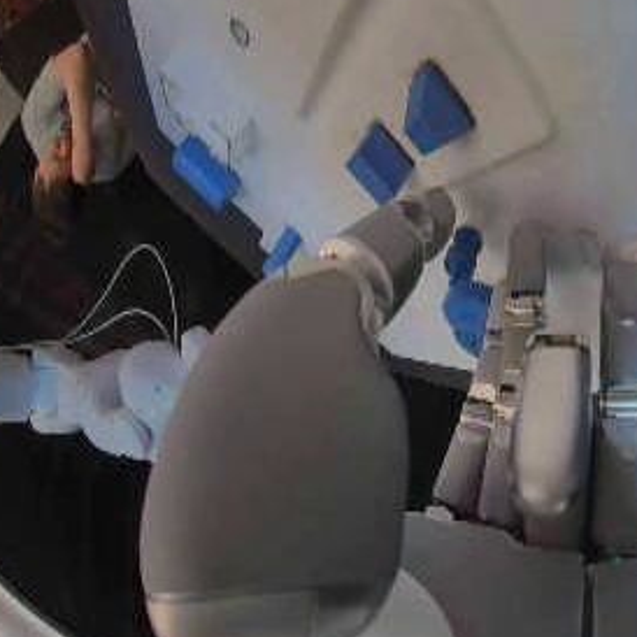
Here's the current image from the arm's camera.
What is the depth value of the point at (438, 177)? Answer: 0.114 m
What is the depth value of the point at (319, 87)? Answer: 0.130 m
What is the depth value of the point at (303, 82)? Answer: 0.128 m
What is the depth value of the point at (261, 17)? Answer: 0.113 m
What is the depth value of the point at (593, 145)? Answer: 0.065 m
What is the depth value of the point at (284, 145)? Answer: 0.187 m
